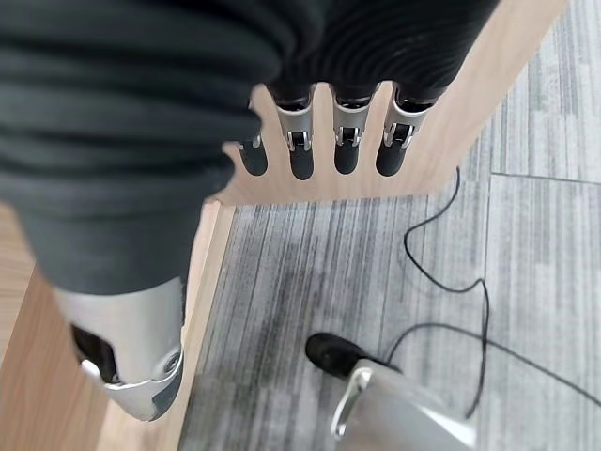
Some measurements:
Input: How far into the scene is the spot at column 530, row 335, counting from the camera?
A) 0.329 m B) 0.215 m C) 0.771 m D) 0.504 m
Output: D
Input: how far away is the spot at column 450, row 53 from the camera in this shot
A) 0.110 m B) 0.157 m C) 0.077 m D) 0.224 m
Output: C
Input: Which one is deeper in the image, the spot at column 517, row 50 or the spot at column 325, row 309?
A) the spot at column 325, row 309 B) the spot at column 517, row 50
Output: A
